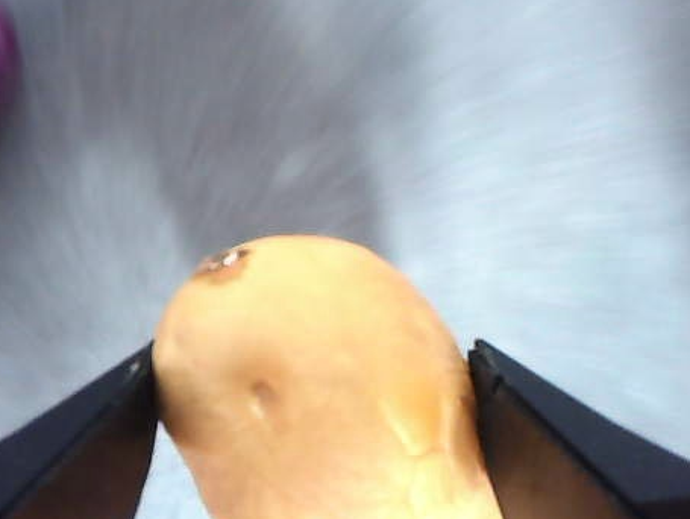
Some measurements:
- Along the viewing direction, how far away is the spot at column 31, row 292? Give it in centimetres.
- 20.0 centimetres from the camera.
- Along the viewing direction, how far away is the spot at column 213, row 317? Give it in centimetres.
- 12.0 centimetres from the camera.
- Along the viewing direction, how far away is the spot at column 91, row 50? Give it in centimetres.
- 19.8 centimetres from the camera.
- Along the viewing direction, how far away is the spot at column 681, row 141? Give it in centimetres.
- 25.6 centimetres from the camera.
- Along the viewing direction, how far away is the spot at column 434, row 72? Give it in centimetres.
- 22.8 centimetres from the camera.
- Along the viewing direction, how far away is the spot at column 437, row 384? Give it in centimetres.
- 12.1 centimetres from the camera.
